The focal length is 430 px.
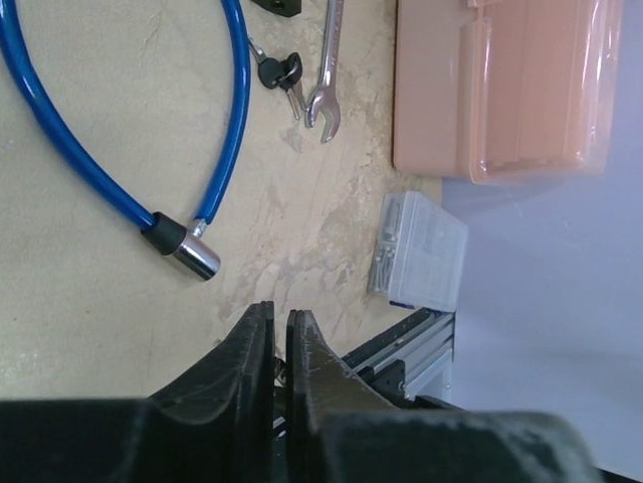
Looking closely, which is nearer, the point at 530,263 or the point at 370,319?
the point at 370,319

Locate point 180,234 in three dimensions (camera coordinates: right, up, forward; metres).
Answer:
(-0.095, 0.004, 0.288)

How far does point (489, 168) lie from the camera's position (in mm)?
476

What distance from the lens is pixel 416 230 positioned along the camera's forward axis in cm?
53.7

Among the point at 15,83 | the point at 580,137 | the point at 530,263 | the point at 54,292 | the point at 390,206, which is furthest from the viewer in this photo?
the point at 530,263

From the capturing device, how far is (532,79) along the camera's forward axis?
43.9 cm

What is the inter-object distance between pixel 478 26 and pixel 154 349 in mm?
439

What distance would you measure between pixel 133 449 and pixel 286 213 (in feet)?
1.24

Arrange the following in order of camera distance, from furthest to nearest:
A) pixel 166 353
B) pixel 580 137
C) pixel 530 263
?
pixel 530 263
pixel 580 137
pixel 166 353

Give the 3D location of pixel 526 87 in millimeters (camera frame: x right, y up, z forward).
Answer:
(208, 156, 442)

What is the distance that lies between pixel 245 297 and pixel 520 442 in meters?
0.35

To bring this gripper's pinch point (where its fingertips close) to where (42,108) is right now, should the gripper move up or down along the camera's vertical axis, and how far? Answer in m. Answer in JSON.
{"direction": "up", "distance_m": 0.097}

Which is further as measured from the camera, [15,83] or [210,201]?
[210,201]

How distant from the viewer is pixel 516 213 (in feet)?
2.21

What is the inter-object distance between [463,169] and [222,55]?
0.28m

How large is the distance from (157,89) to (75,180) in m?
0.09

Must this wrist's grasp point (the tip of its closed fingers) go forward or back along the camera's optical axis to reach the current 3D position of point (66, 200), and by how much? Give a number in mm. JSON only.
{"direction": "forward", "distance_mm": 102}

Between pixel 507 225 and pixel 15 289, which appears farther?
pixel 507 225

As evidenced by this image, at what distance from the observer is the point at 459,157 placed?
0.48 meters

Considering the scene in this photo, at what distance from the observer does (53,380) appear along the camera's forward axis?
0.831 feet

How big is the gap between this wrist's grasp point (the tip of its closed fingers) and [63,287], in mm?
177

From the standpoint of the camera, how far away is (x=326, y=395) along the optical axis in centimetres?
7.5

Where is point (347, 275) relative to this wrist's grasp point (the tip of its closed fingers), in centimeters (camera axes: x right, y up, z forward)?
(4.2, -1.3, 35.0)

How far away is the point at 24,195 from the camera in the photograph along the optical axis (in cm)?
23.3

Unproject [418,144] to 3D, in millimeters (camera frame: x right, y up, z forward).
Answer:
(115, 115, 517)

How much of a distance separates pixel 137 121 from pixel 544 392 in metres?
0.70

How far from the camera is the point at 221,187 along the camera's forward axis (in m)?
0.33
